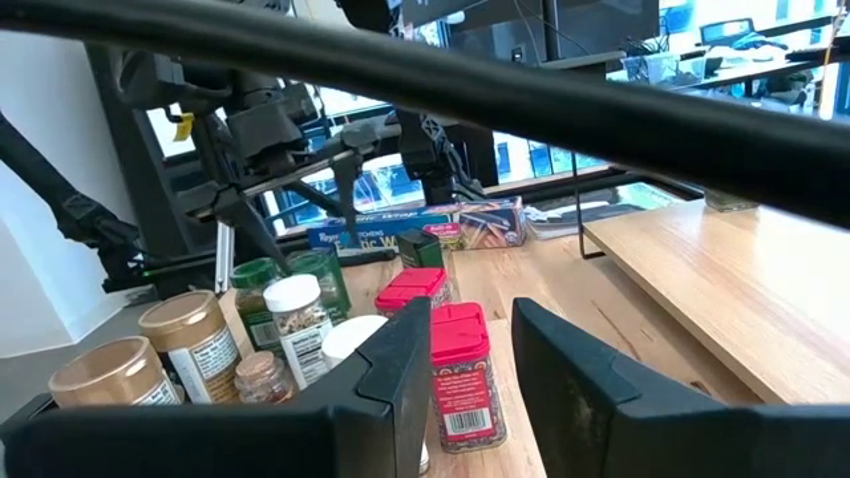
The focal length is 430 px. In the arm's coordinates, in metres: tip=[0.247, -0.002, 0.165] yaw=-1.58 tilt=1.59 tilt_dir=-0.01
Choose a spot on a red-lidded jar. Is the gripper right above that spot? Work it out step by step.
Red-lidded jar: pixel (468, 406)
Where the gripper would land: below the picture
Offset right in the picture ≈ -0.013 m
Offset up in the picture ≈ 0.133 m
Picture right, in the arm's axes = (cos(yaw), sin(yaw)) = (cos(-1.58), sin(-1.58)) = (-0.009, -1.000)
Picture up, in the arm's axes = (-sin(yaw), cos(yaw)) = (1.000, -0.009)
Move = offset right × picture right + offset up × picture up = -0.013 × (-0.009, -1.000) + 0.133 × (1.000, -0.009) = (0.133, 0.012) m
Goal = tip + move = (0.247, -0.002) + (0.133, 0.012) = (0.380, 0.010) m
Distance to move = √(0.133² + 0.012²) = 0.134 m
Lined up (within 0.02 m)? 0.134 ≥ 0.02, so no
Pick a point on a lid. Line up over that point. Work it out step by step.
Lid: pixel (294, 292)
Where the gripper would land: below the picture
Offset right in the picture ≈ -0.138 m
Offset up in the picture ≈ 0.213 m
Picture right, in the arm's axes = (cos(yaw), sin(yaw)) = (cos(-1.58), sin(-1.58)) = (-0.009, -1.000)
Picture up, in the arm's axes = (-sin(yaw), cos(yaw)) = (1.000, -0.009)
Move = offset right × picture right + offset up × picture up = -0.138 × (-0.009, -1.000) + 0.213 × (1.000, -0.009) = (0.214, 0.136) m
Goal = tip + move = (0.247, -0.002) + (0.214, 0.136) = (0.461, 0.134) m
Distance to move = √(0.214² + 0.136²) = 0.254 m
Lined up before moving (within 0.02 m)? 0.254 ≥ 0.02, so no
